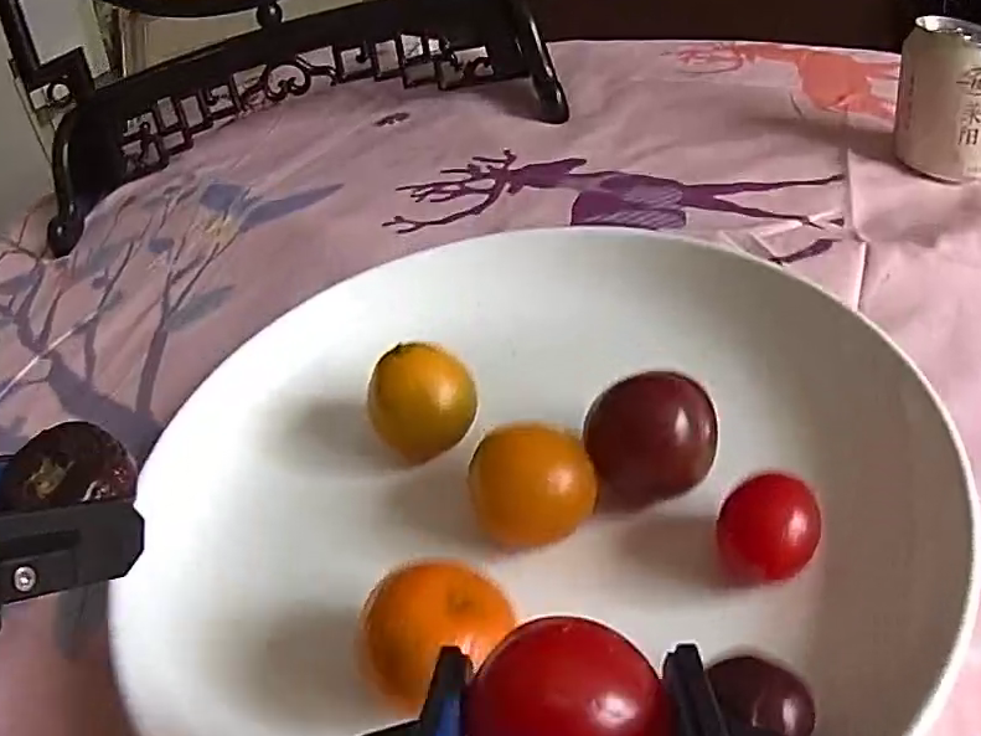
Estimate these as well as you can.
From the middle of the image, which direction, right or left, should a sideways sweep go so that it reaches the border having never met the small red tomato @ (768, 526)?

left

If air were blown at the small red tomato @ (768, 526) from the photo's middle outward, which way would the small red tomato @ (768, 526) be pushed, left or right?

right

